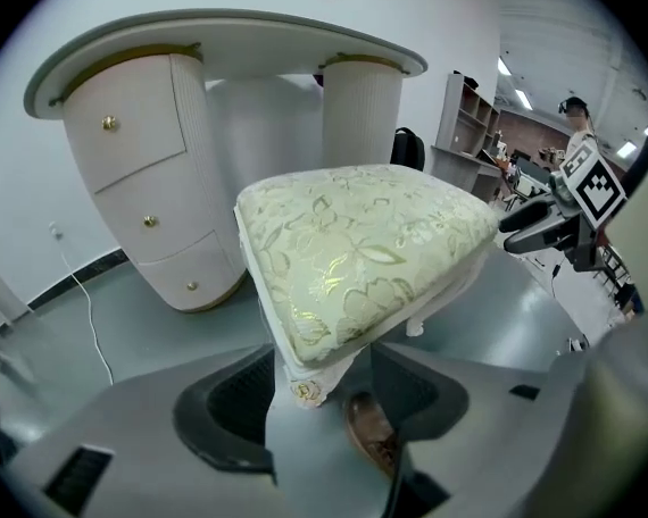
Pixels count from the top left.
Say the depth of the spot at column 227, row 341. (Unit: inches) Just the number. 12.1
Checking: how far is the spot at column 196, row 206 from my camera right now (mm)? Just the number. 237
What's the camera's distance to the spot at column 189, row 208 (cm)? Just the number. 23.0
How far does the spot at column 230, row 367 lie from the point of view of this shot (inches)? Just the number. 2.1
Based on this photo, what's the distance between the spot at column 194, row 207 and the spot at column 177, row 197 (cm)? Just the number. 3.3
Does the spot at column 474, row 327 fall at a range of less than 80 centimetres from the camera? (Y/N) Y
